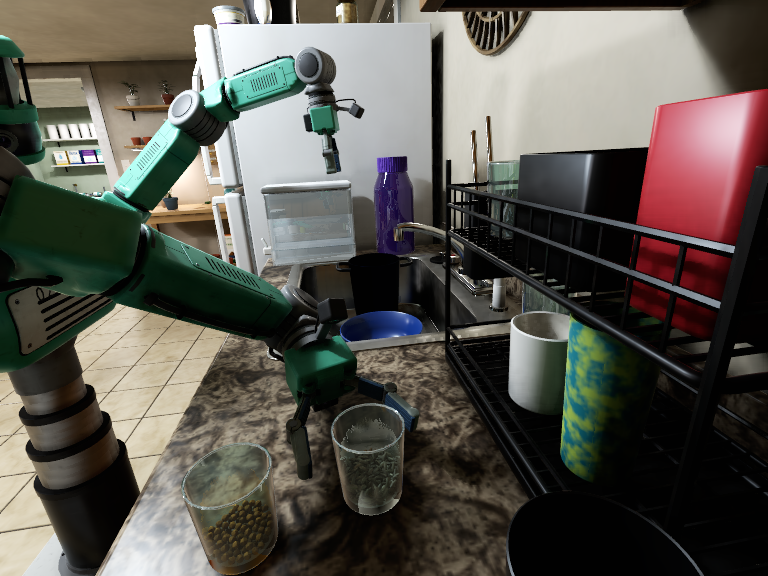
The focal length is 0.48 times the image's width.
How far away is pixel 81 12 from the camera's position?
7.539 feet

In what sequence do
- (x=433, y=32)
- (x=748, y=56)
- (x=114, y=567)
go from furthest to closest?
1. (x=433, y=32)
2. (x=748, y=56)
3. (x=114, y=567)

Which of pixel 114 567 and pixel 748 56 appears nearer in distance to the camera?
pixel 114 567

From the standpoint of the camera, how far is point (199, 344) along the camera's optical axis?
109.67 inches

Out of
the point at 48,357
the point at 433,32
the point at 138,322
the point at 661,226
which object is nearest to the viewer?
the point at 661,226

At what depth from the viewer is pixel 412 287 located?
1268 mm

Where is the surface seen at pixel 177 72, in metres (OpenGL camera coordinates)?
(-1.865, 1.947, -3.469)

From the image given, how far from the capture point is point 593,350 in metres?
0.303

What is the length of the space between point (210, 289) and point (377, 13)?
252.5 cm

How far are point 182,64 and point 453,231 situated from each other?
3996mm

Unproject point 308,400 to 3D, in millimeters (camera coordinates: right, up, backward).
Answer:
(-79, -118, -402)

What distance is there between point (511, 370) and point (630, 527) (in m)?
0.251

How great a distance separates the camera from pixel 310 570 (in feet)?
1.040

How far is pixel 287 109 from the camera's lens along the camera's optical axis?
122.5 centimetres

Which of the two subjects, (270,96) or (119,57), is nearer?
(270,96)

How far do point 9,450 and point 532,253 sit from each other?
8.330 ft

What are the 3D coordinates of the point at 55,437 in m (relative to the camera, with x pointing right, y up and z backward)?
(-0.642, -0.292, -0.750)

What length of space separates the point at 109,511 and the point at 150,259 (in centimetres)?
81.1

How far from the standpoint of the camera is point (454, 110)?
119.6cm

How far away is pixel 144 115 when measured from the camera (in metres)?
3.537

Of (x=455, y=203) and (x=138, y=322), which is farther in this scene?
(x=138, y=322)

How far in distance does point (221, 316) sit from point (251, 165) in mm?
992

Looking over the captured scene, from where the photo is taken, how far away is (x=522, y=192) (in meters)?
0.352
